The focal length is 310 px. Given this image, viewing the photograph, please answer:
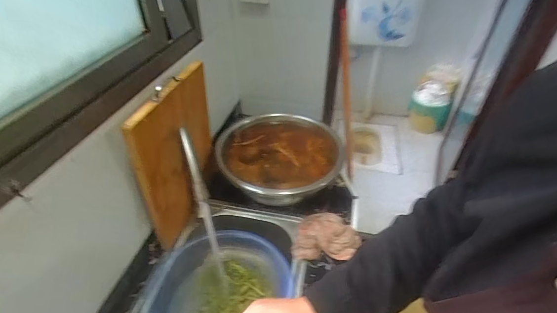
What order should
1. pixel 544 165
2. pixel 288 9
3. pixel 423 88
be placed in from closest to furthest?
1. pixel 544 165
2. pixel 288 9
3. pixel 423 88

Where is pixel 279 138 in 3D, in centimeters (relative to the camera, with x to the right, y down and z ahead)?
(0.2, -5.3, 94.9)

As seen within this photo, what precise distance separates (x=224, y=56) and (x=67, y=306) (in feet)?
2.500

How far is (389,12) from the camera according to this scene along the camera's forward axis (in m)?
1.423

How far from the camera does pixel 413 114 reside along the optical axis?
1.976 metres

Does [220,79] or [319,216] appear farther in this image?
[220,79]

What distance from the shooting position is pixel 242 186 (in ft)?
2.522

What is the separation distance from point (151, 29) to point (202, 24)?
0.503 metres

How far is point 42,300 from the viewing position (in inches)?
17.44

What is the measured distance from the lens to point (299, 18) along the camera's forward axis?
1.009m

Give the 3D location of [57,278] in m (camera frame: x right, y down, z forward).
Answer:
(-0.328, 0.181, 0.462)

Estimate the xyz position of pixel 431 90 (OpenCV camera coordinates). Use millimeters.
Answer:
(855, -368, 1737)

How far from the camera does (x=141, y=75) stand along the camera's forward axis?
0.621 m

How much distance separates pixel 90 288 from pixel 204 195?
0.783ft

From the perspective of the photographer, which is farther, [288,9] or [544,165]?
[288,9]

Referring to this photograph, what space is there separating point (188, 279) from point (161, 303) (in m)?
0.077

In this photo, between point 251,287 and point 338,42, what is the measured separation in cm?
75.1

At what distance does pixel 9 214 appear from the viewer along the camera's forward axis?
38.3 centimetres

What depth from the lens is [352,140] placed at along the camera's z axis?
215.9 cm

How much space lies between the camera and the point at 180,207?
0.761 meters

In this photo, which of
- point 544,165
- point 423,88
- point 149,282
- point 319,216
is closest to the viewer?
point 544,165

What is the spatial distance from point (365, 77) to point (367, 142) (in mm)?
706
